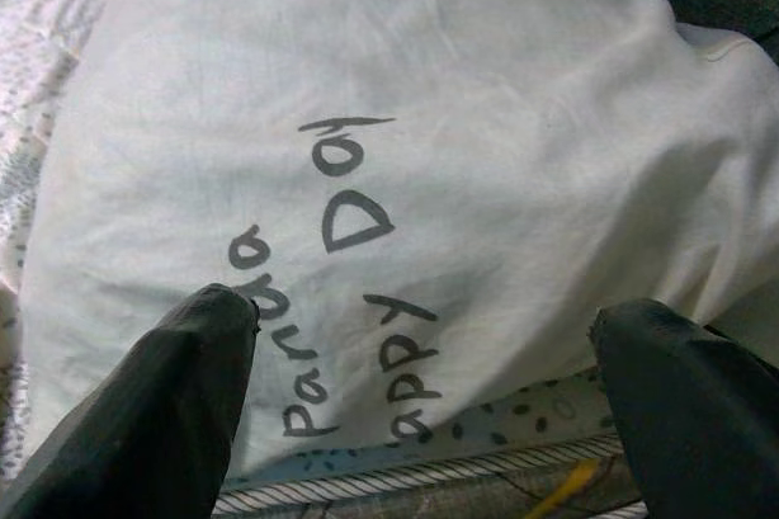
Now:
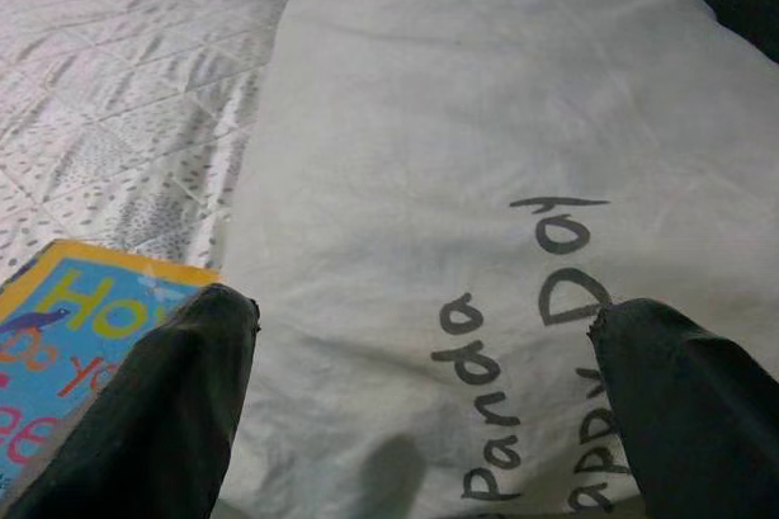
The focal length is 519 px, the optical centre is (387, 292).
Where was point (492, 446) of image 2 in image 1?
[301, 381]
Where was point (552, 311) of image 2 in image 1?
[335, 237]
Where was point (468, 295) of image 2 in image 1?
[256, 226]
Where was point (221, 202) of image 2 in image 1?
hidden
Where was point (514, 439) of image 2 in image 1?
[317, 372]
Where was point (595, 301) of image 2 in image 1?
[374, 223]
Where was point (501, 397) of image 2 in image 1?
[295, 330]
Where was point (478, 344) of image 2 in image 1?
[267, 277]
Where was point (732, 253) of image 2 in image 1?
[502, 163]
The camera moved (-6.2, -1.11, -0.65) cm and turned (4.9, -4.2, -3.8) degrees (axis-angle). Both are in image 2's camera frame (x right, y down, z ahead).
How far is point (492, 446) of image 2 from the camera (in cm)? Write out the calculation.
Same point in image 1: (301, 381)
Lens distortion: small
With the camera's turn undone = (301, 381) rotated by (-4.9, 4.2, 3.8) degrees = (331, 422)
Parallax in x = 331 − 492 = -161 px
Pixels from centre = 331 − 387 = -56 px
Depth = (focal length × move right − pixels from centre × move ahead) ÷ parallax = (519 × (-6.2) − (-56) × (-0.65)) ÷ (-161) = (-3217.8 − 36.4) ÷ (-161) = -3254.2 ÷ (-161) = 20.2 cm
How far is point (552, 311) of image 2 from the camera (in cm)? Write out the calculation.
Same point in image 1: (335, 237)
Lens distortion: small
With the camera's turn undone = (335, 237) rotated by (-4.9, 4.2, 3.8) degrees = (376, 280)
Parallax in x = 376 − 552 = -176 px
Pixels from centre = 376 − 387 = -11 px
Depth = (focal length × move right − pixels from centre × move ahead) ÷ parallax = (519 × (-6.2) − (-11) × (-0.65)) ÷ (-176) = (-3217.8 − 7.15) ÷ (-176) = -3224.95 ÷ (-176) = 18.3 cm
